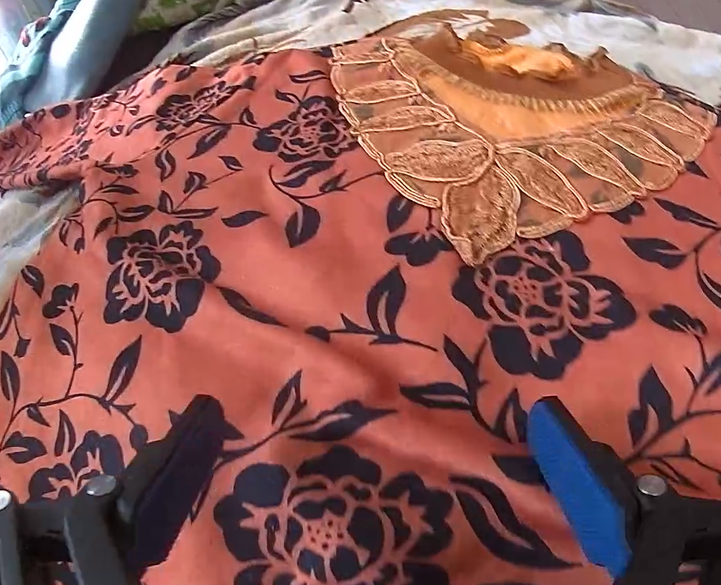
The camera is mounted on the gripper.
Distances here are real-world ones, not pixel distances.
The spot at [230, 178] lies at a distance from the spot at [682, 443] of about 25.9 cm.
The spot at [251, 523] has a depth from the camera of 11.6 cm.
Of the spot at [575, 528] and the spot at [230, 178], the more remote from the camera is the spot at [230, 178].
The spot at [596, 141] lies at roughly 19.6 cm from the camera.
